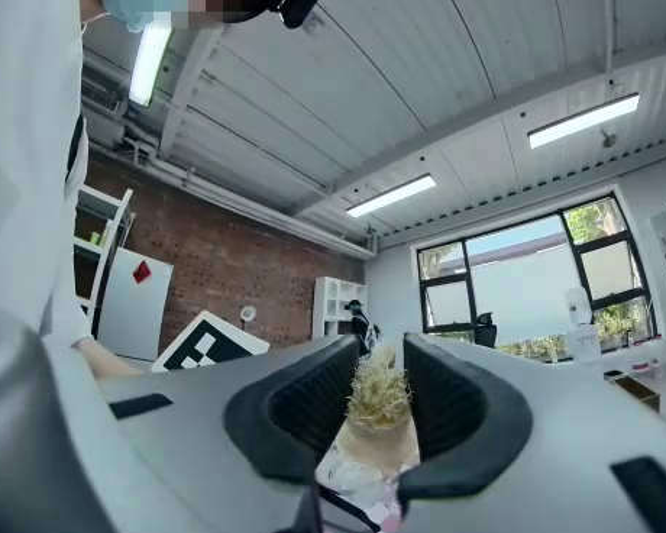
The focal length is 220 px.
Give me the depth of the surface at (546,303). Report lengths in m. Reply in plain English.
About 2.25 metres from the camera.

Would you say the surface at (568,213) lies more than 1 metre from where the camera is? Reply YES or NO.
YES

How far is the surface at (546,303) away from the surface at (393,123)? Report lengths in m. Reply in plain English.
About 3.23 metres, straight-line.

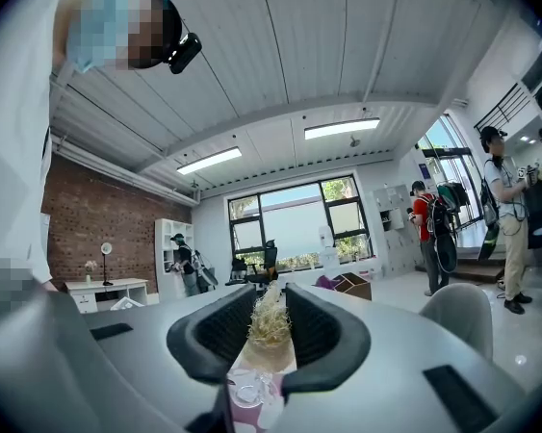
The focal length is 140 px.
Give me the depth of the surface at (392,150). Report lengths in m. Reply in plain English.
About 3.04 metres from the camera.

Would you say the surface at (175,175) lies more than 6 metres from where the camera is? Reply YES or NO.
NO

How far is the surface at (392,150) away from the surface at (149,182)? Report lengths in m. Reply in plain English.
About 5.89 metres, straight-line.

